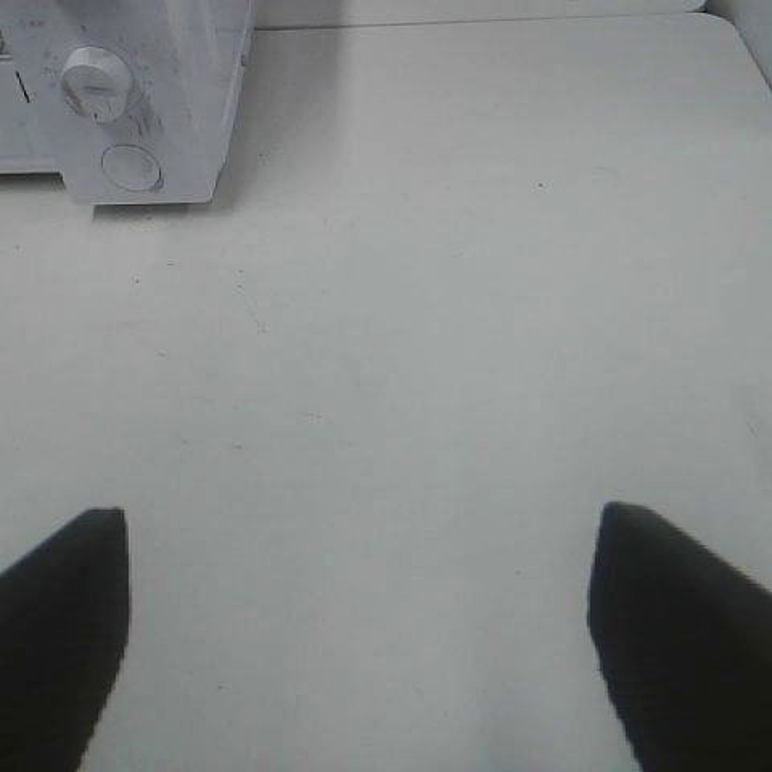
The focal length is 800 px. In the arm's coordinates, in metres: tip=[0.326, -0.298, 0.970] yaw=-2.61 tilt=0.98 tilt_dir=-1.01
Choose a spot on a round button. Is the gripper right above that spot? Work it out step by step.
Round button: at (129, 168)
Going straight down, the gripper lands: below the picture
Gap right in the picture ≈ -0.147 m
Gap up in the picture ≈ 0.344 m
Picture right, in the arm's axes = (cos(yaw), sin(yaw)) = (cos(-2.61), sin(-2.61)) = (-0.862, -0.507)
Picture up, in the arm's axes = (-sin(yaw), cos(yaw)) = (0.507, -0.862)
Move = gap right · picture right + gap up · picture up = -0.147 · (-0.862, -0.507) + 0.344 · (0.507, -0.862) = (0.301, -0.222) m
Goal = tip + move = (0.326, -0.298) + (0.301, -0.222) = (0.627, -0.520) m
Length of the move = √(0.301² + (-0.222)²) = 0.374 m
Lined up (within 0.02 m)? 0.374 ≥ 0.02, so no
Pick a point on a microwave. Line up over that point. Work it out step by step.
Microwave: at (111, 95)
Going straight down, the gripper lands: below the picture
Gap right in the picture ≈ -0.138 m
Gap up in the picture ≈ 0.330 m
Picture right, in the arm's axes = (cos(yaw), sin(yaw)) = (cos(-2.61), sin(-2.61)) = (-0.862, -0.507)
Picture up, in the arm's axes = (-sin(yaw), cos(yaw)) = (0.507, -0.862)
Move = gap right · picture right + gap up · picture up = -0.138 · (-0.862, -0.507) + 0.330 · (0.507, -0.862) = (0.286, -0.214) m
Goal = tip + move = (0.326, -0.298) + (0.286, -0.214) = (0.612, -0.512) m
Length of the move = √(0.286² + (-0.214)²) = 0.357 m
Already lined up (within 0.02 m)? 0.357 ≥ 0.02, so no
